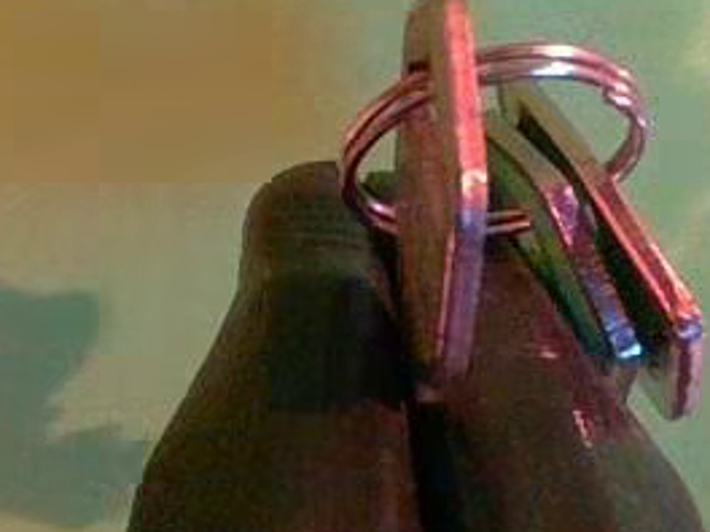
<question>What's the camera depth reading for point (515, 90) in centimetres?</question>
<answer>about 9.6 centimeters</answer>
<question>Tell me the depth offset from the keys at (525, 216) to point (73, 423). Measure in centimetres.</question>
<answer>about 7.6 centimeters</answer>
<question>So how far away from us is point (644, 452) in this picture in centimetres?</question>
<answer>about 7.1 centimeters</answer>
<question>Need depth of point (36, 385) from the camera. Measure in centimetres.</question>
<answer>about 15.2 centimeters</answer>
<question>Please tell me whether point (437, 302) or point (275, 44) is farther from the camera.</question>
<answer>point (275, 44)</answer>
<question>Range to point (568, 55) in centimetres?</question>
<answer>about 9.5 centimeters</answer>
